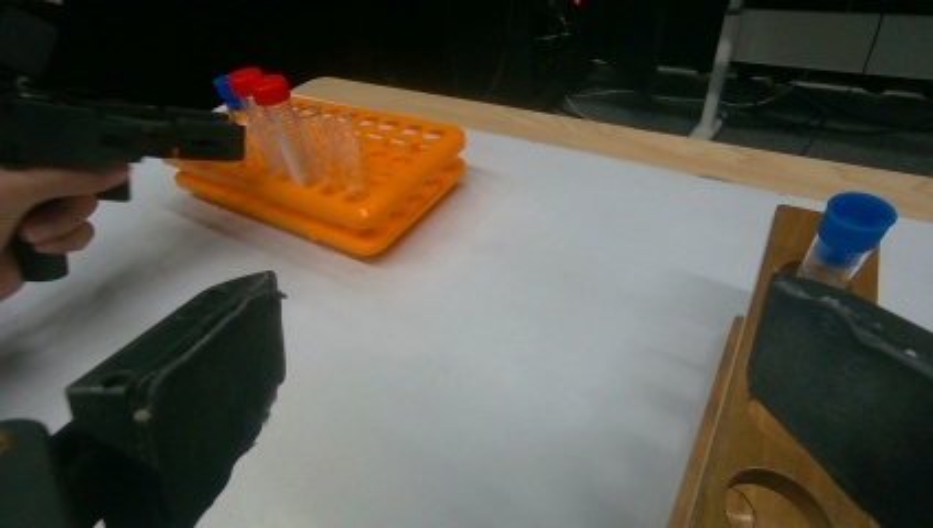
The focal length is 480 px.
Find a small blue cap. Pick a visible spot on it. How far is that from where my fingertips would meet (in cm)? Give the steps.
Where the fingertips would meet: pixel (503, 291), depth ≈ 11.2 cm
Small blue cap: pixel (859, 216), depth ≈ 13.6 cm
Ahead = object depth - fingertip depth = 13.6 - 11.2 = 2.4 cm
Right of the fingertips ≈ 10.4 cm
Down from the fingertips ≈ -2.0 cm
Total distance = √(ahead² + right² + down²) = √(2.4² + 10.4² + (-2.0)²) = 10.9 cm
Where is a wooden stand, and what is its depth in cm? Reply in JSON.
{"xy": [755, 485], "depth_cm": 12.2}
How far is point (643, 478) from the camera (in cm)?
20.5
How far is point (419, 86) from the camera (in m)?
1.665
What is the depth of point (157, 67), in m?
1.040
